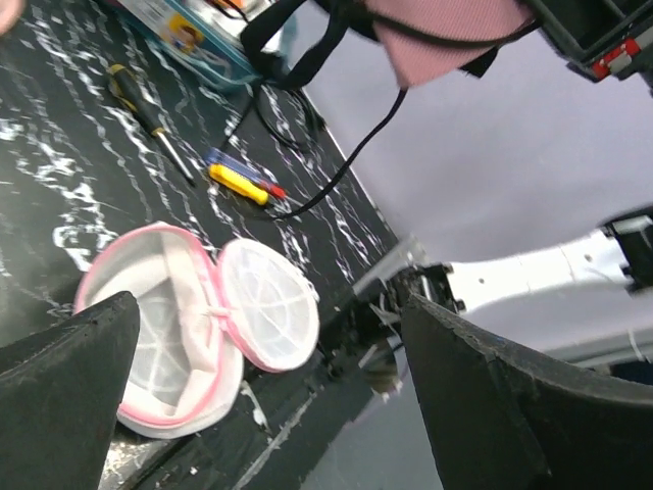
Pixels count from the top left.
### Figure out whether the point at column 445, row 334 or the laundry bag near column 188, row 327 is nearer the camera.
The point at column 445, row 334.

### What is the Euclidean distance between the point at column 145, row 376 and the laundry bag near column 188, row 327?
Approx. 5.6 cm.

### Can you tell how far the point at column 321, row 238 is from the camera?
Approx. 65.8 cm.

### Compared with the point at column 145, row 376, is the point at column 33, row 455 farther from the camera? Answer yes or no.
No.

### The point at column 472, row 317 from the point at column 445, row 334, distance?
Approx. 78.3 cm.

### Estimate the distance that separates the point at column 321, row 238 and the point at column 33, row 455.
Approx. 58.4 cm.

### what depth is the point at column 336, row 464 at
Approx. 50.3 cm.

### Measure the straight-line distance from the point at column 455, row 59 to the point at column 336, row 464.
Approx. 43.8 cm.

